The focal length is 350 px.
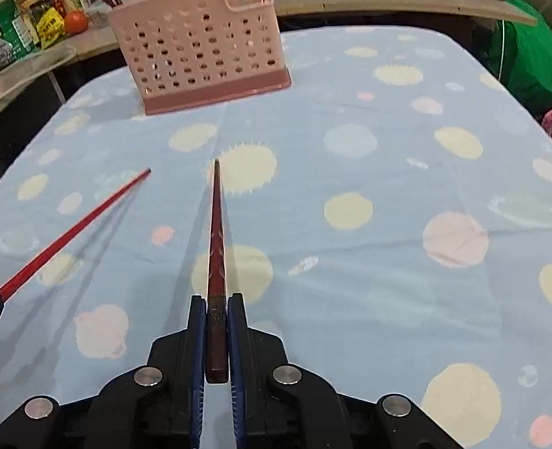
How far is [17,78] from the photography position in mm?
518

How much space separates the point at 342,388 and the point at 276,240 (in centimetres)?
11.1

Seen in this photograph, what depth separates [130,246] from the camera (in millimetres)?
258

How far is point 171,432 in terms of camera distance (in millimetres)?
60

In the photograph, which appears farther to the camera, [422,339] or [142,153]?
[142,153]

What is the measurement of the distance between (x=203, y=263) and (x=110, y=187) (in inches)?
5.86

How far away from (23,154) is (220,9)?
0.352 meters

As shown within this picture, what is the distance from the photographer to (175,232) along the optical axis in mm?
261

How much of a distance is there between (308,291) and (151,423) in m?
0.157

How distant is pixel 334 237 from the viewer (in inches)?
9.32

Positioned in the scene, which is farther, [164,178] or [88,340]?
[164,178]

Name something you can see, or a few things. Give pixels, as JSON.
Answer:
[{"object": "dark chopstick", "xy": [216, 230]}]

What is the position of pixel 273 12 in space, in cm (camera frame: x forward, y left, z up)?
(33.5, -0.6, 22.9)

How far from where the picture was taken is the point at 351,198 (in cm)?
25.7

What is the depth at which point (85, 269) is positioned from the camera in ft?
0.811

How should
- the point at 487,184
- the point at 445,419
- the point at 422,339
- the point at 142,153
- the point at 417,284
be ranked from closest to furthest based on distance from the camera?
the point at 445,419, the point at 422,339, the point at 417,284, the point at 487,184, the point at 142,153

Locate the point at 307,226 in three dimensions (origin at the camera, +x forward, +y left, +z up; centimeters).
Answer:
(24.6, -2.2, -0.2)

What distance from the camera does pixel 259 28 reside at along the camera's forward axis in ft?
1.123
